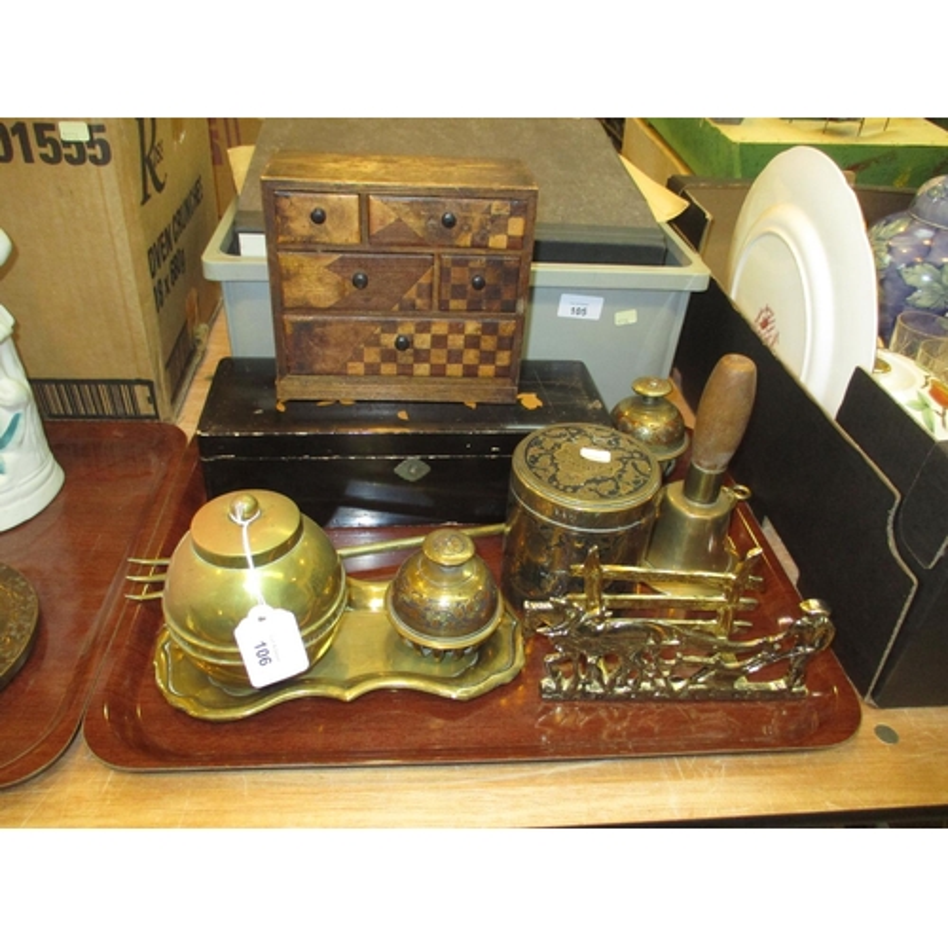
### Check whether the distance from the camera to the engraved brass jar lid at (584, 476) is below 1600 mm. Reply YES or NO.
YES

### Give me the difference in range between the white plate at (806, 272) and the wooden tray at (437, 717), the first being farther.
In this image, the white plate at (806, 272) is behind the wooden tray at (437, 717) by roughly 114 mm.

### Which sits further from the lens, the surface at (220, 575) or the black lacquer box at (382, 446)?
Given the black lacquer box at (382, 446) and the surface at (220, 575), the farther one from the lens is the black lacquer box at (382, 446).

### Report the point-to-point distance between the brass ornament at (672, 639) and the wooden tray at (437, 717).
From the brass ornament at (672, 639) to the wooden tray at (437, 717) it is 153 mm.

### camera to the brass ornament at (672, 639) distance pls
The camera sees the brass ornament at (672, 639) at a depth of 715 mm.

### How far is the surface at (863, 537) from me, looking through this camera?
As far as I can tell, the surface at (863, 537) is 731 mm from the camera.

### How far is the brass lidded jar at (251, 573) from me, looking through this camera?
The brass lidded jar at (251, 573) lies at roughly 671 mm from the camera.

